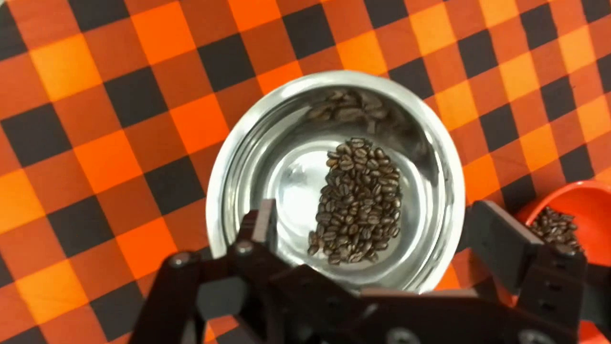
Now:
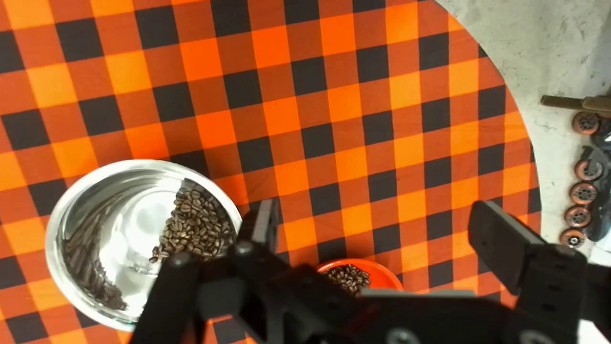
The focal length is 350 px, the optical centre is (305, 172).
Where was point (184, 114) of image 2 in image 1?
[323, 45]
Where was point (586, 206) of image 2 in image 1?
out of view
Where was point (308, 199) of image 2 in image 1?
[480, 131]
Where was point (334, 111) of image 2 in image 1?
[488, 13]
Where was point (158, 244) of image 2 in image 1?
[319, 225]
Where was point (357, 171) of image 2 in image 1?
[527, 84]
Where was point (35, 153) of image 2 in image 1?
[151, 128]
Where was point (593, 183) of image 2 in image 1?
out of view
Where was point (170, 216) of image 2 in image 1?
[326, 182]
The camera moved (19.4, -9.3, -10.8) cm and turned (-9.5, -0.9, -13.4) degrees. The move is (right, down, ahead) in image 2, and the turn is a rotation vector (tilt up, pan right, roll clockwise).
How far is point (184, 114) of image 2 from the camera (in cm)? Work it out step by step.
Match in image 1: (323, 45)
Lens distortion: small
Without the rotation = (323, 45) rotated by (9.5, 0.9, 13.4) degrees = (368, -16)
Disparity in x = 368 - 184 = 184 px
Pixels from centre = 368 - 305 = 63 px
Depth = (focal length * move right - pixels from centre * move ahead) / disparity = (350 * 19.4 - 63 * (-10.8)) / 184 = (6790 - (-680.4)) / 184 = 7470.4 / 184 = 40.6 cm
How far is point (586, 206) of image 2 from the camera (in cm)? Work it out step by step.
Match in image 1: out of view, so can't triangulate
Depth by eye ~ 136.4 cm
